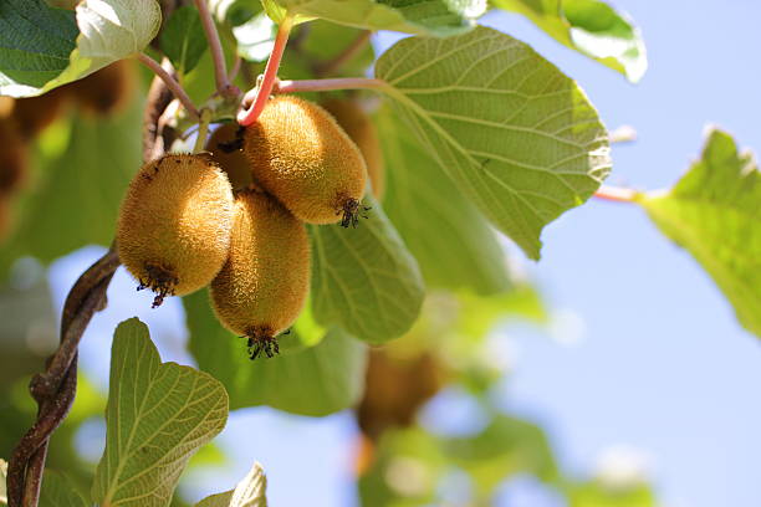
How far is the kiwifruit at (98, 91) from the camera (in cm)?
129.6
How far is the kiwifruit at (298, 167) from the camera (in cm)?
97.7
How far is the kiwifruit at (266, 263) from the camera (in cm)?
96.7
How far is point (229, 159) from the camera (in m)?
1.016
